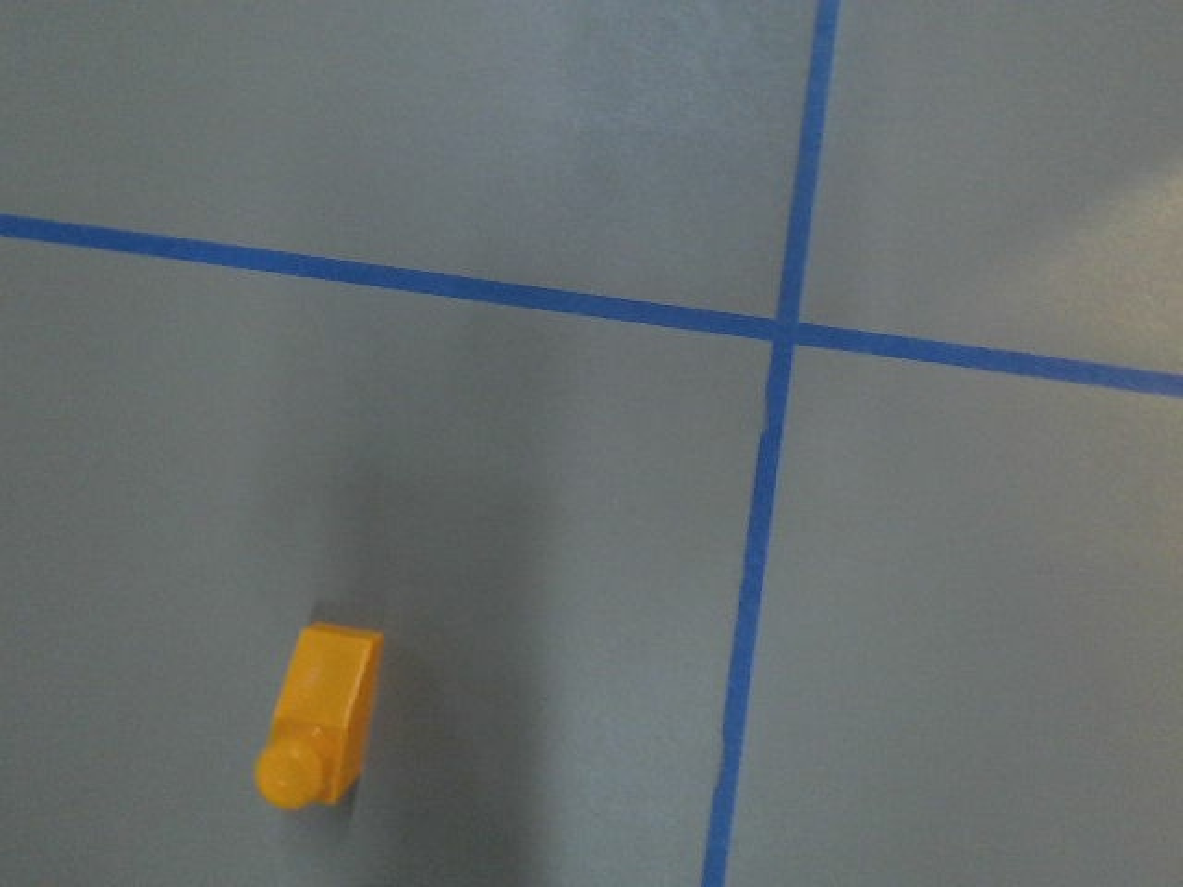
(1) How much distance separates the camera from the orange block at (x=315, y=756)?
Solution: 33 centimeters
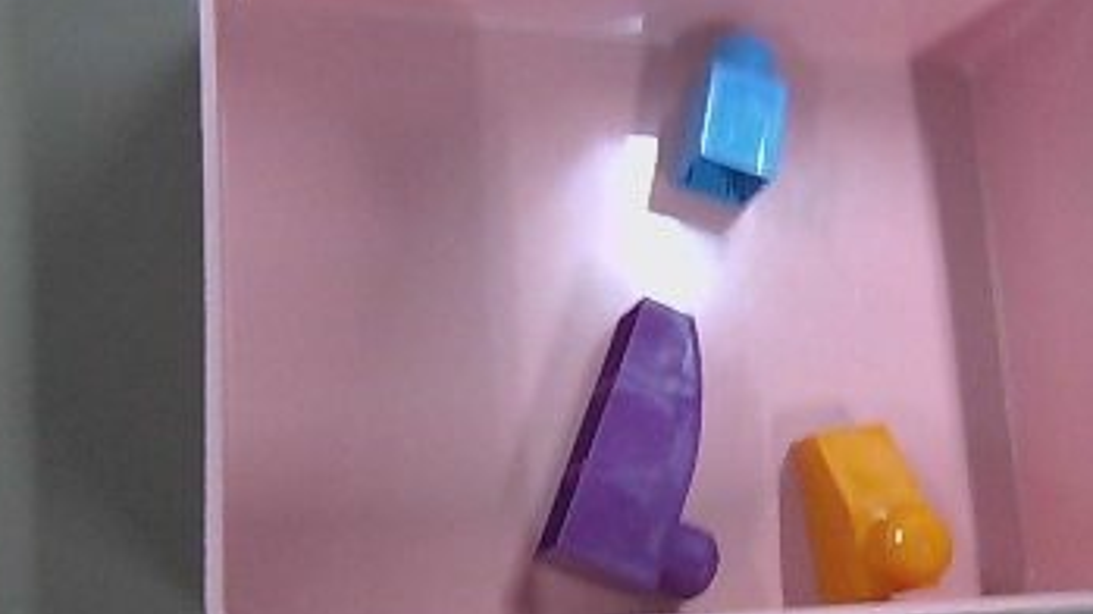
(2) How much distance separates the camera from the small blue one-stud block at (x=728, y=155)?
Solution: 53 centimeters
